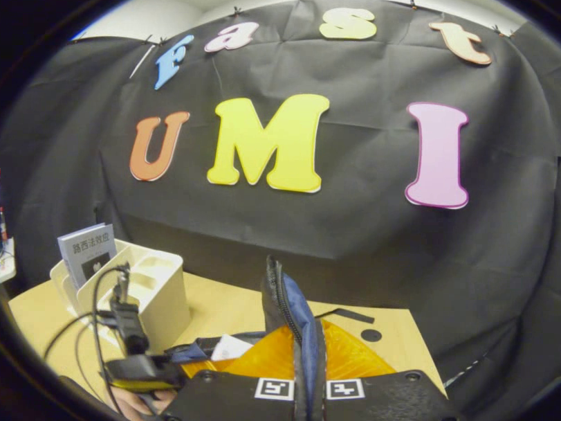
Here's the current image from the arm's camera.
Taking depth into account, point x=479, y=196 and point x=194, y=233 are 82 cm apart.
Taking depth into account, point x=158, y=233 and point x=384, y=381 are 86 cm apart.
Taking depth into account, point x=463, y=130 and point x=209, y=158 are 71 cm apart.
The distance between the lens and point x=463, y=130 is 39 cm.
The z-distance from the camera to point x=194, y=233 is 69 cm.
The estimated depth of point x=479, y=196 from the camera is 39 cm.
